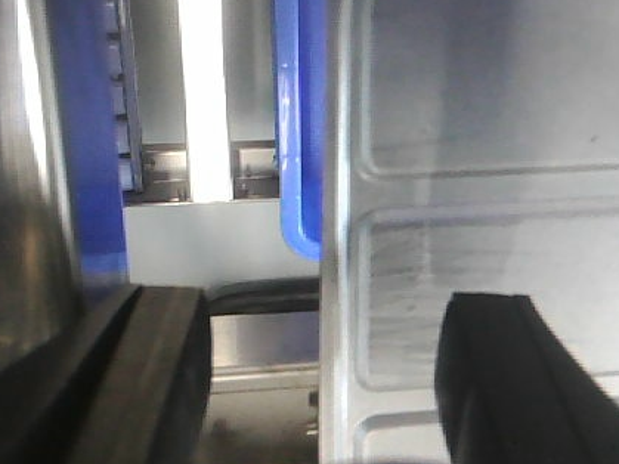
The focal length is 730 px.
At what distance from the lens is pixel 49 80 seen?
3.72 inches

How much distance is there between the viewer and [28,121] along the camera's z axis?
92 millimetres

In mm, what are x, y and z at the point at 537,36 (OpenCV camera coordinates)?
(35, -30, 109)

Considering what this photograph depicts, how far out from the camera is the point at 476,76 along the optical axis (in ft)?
0.36

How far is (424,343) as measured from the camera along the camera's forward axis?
0.418 ft

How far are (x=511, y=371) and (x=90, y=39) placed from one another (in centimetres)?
8.8

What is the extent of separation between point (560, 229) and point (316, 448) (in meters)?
0.09

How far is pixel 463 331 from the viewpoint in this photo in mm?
105

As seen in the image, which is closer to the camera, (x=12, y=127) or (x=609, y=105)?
(x=12, y=127)

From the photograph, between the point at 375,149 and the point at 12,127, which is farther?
the point at 375,149

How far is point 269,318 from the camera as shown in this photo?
19.7 cm

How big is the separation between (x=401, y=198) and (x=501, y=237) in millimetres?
19

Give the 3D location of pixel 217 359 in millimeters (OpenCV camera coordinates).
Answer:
(-23, 31, 182)

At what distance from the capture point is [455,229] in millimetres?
120

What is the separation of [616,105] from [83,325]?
3.42 inches

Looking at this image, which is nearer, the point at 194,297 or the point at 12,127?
the point at 12,127

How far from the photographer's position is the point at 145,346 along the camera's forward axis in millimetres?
102

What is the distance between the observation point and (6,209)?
0.311 feet

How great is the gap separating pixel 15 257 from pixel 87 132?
36 millimetres

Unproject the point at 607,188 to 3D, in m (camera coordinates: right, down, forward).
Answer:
(0.049, -0.007, 0.120)
